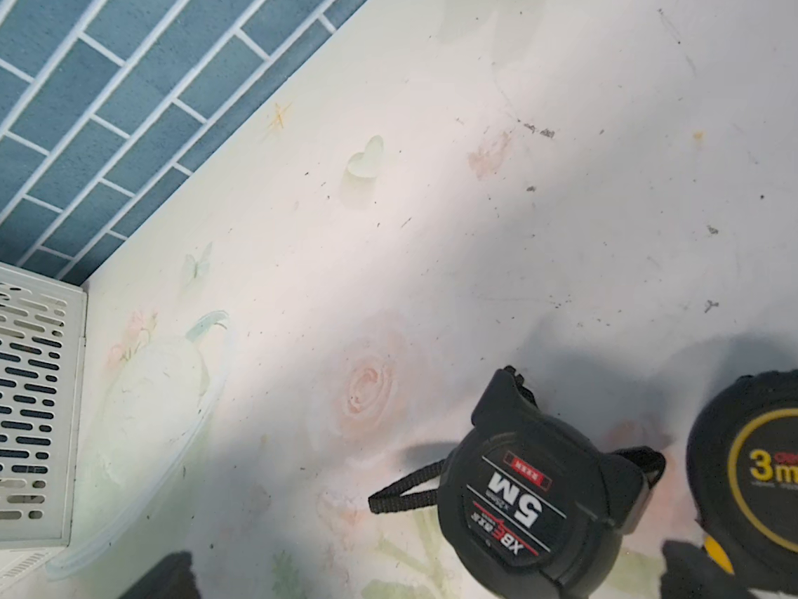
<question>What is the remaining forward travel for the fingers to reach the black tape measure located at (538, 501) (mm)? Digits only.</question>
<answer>61</answer>
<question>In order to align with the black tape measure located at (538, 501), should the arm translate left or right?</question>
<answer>right</answer>
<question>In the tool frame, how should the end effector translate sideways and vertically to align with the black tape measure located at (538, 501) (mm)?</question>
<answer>right by 43 / down by 51</answer>
